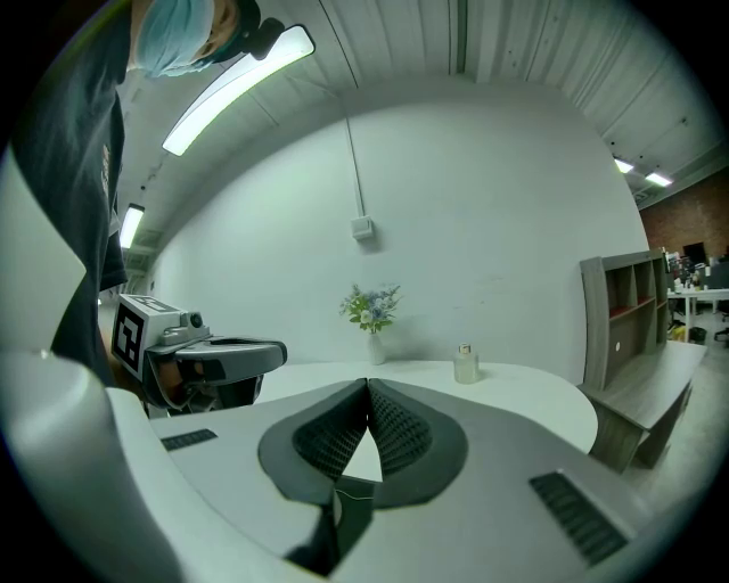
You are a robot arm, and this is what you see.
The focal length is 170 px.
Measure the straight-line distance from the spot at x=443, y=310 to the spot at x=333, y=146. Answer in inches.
43.2 in
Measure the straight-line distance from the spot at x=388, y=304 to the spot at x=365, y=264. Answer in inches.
9.4 in
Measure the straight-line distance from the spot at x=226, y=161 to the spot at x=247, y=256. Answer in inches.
48.0 in
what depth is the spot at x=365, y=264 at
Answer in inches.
30.5 in
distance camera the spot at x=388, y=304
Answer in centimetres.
63.7 cm
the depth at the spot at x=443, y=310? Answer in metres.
0.678 m
